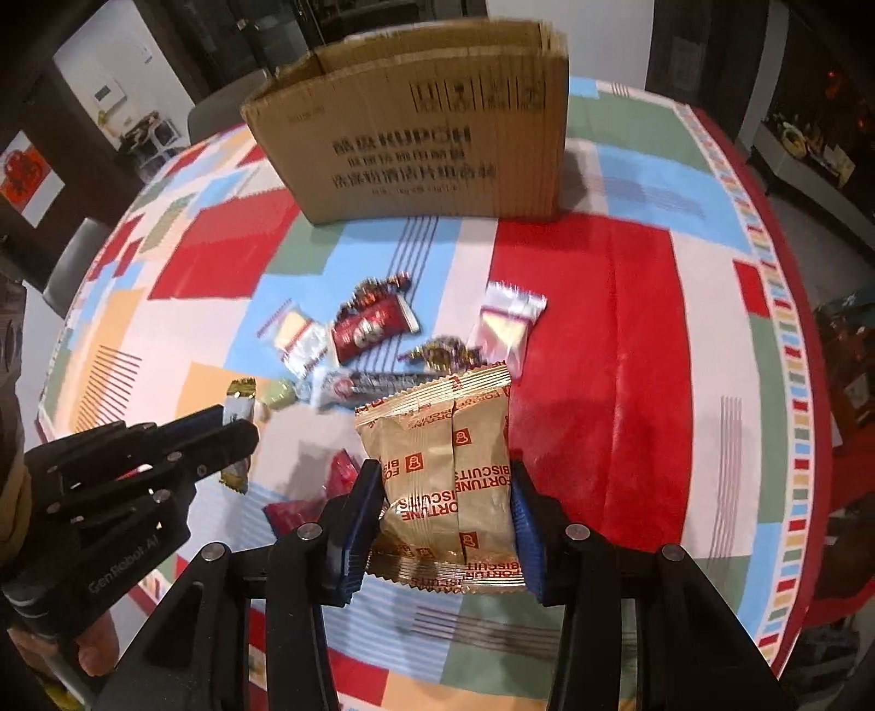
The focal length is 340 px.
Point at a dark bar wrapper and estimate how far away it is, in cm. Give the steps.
Pixel: (390, 317)
Endpoints: (333, 342), (410, 310)
Size in the image = √((410 − 333)² + (342 − 310)²) = 83 px
Physical size ≈ 5.8 cm
Depth = focal length × physical size / size in the image = 340 × 5.8 / 83 = 23.8 cm
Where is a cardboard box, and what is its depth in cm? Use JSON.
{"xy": [438, 117], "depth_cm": 17.0}
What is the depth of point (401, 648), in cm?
16.0
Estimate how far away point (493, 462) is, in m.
0.102
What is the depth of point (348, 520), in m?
0.082
